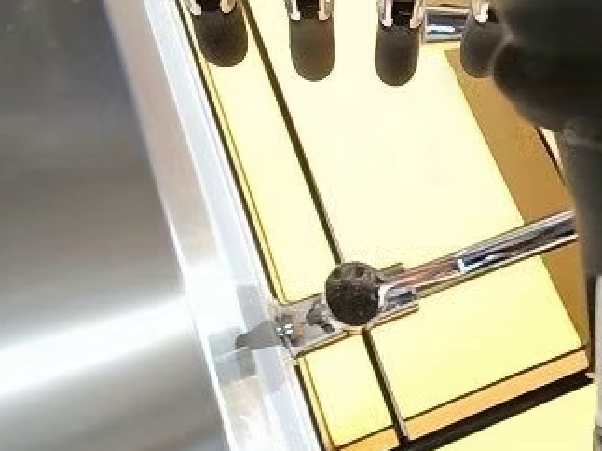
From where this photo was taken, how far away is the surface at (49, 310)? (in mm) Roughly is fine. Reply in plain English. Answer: Relative to the camera, the surface at (49, 310) sits at a depth of 421 mm.
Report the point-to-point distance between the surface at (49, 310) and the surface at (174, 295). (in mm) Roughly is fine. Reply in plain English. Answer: Straight-line distance, the surface at (49, 310) to the surface at (174, 295): 85 mm.
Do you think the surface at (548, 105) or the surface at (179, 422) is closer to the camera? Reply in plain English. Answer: Looking at the surface at (548, 105) and the surface at (179, 422), the camera sits closer to the surface at (548, 105).
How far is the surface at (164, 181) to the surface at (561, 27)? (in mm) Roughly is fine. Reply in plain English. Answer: The actual distance between the surface at (164, 181) and the surface at (561, 27) is close to 401 mm.
